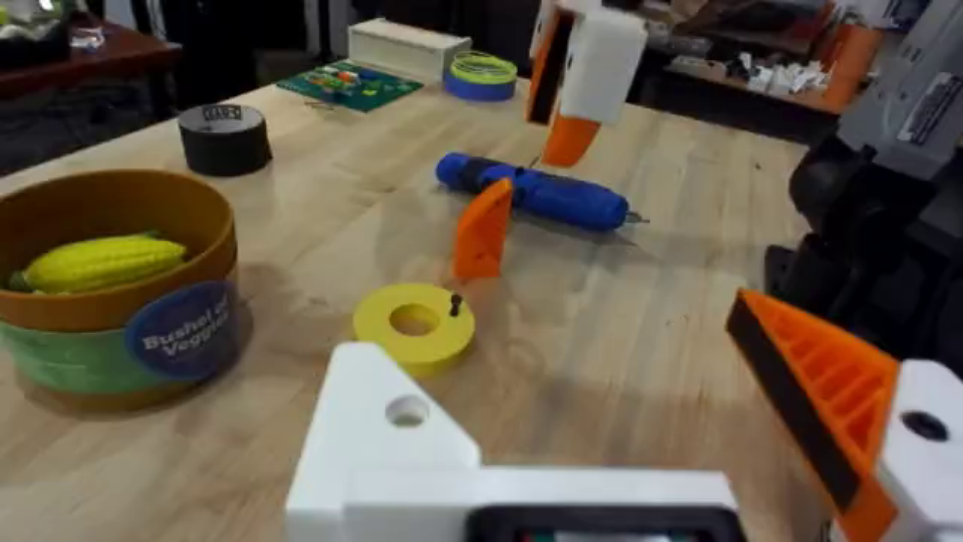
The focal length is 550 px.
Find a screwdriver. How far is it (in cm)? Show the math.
Position in the image: (566, 200)
Opposite edges: (439, 164), (646, 222)
Apparent size = √((646 - 439)² + (222 - 164)²) = 215 px
True size ≈ 23.3 cm
Depth = focal length × true size / apparent size = 550 × 23.3 / 215 = 59.6 cm
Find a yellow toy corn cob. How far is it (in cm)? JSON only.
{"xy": [95, 264], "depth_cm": 32.7}
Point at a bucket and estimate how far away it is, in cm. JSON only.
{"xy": [115, 347], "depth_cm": 28.5}
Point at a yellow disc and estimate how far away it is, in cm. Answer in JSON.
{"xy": [407, 321], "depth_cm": 41.6}
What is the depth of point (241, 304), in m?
0.415
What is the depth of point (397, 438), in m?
0.124
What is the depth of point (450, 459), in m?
0.120
